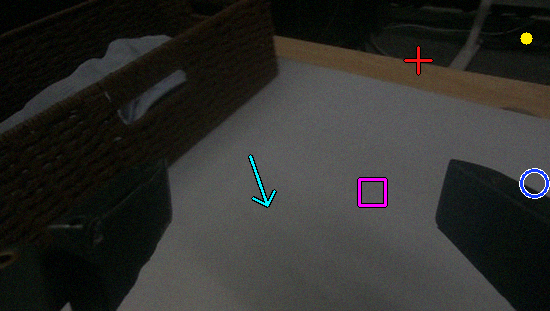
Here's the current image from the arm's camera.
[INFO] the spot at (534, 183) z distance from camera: 241 mm
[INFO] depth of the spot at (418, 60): 1479 mm
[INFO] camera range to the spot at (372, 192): 260 mm
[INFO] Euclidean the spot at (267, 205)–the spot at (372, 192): 98 mm
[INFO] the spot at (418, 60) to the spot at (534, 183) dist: 1450 mm
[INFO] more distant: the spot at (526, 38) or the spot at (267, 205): the spot at (526, 38)
